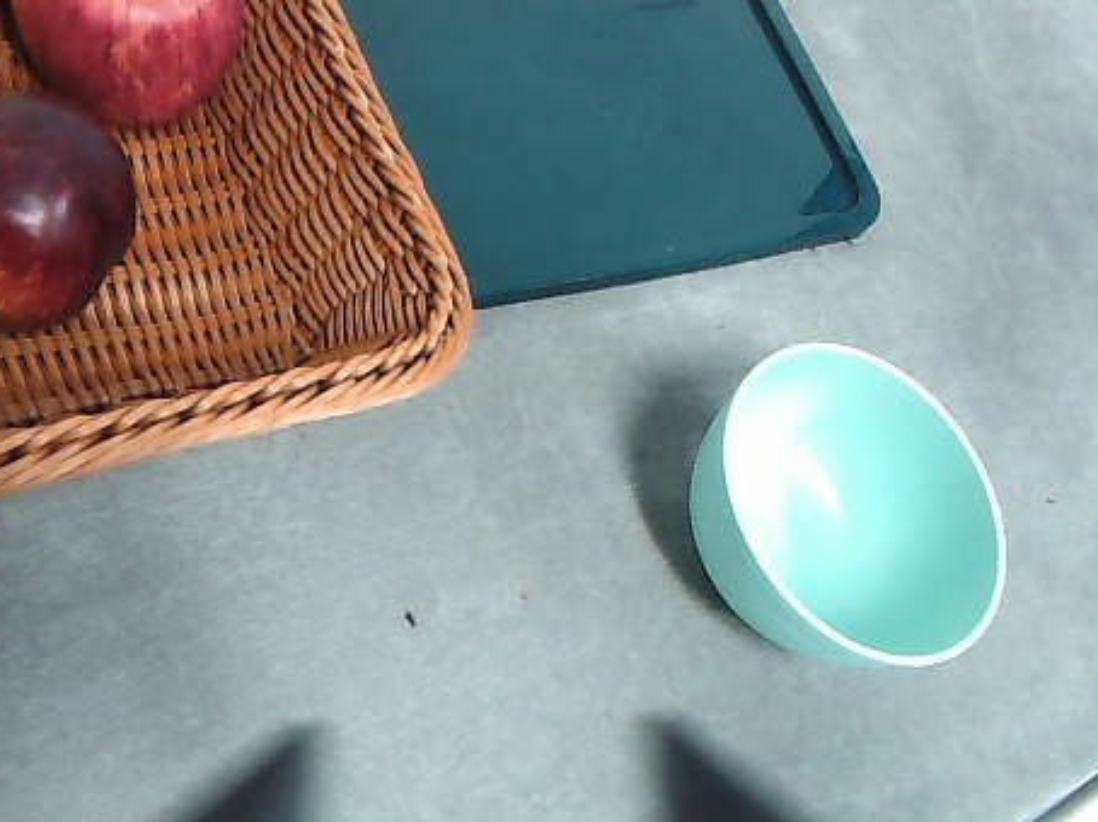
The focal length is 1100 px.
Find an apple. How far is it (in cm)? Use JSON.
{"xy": [134, 6], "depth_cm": 32.2}
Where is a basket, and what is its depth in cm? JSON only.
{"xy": [182, 339], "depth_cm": 35.8}
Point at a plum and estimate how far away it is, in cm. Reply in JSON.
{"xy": [13, 209], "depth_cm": 29.2}
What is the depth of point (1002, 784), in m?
0.43
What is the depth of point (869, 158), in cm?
55.4
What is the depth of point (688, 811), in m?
0.10
